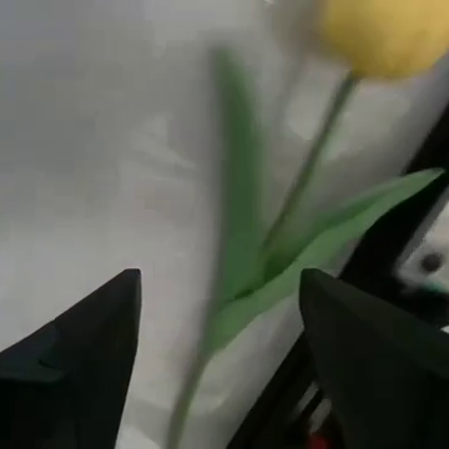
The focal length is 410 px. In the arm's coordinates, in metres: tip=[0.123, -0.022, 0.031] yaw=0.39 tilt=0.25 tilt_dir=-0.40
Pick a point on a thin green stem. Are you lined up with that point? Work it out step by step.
Thin green stem: pixel (289, 206)
Going straight down, the gripper lands at: (200, 207)
Error right in the image ≈ 0.033 m
Error up in the image ≈ -0.001 m
Image right, in the arm's axes = (cos(yaw), sin(yaw)) = (cos(0.39), sin(0.39)) = (0.925, 0.380)
Image up, in the arm's axes = (-sin(yaw), cos(yaw)) = (-0.380, 0.925)
Move = error right * image right + error up * image up = 0.033 * (0.925, 0.380) + (-0.001) * (-0.380, 0.925) = (0.031, 0.012) m
Goal = tip + move = (0.123, -0.022) + (0.031, 0.012) = (0.154, -0.010) m
Distance to move = sqrt(0.031^2 + 0.012^2) = 0.033 m
Lined up (within 0.02 m)? 0.033 >= 0.02, so no
